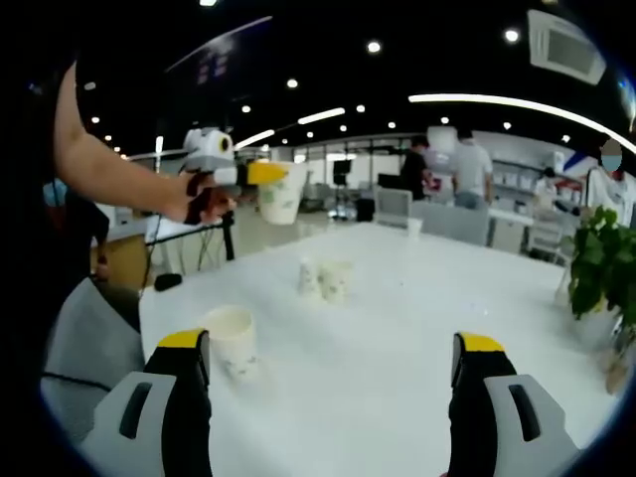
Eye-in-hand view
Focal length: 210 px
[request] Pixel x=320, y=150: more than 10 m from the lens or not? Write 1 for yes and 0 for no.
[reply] 0
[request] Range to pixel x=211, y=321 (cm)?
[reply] 24.4 cm
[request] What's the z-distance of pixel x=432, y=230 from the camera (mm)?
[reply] 1045 mm
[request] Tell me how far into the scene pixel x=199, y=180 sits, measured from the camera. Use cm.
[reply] 24.9 cm
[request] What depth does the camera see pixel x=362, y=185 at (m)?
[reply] 5.912 m
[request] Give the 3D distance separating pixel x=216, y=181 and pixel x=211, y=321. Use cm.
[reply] 19.1 cm
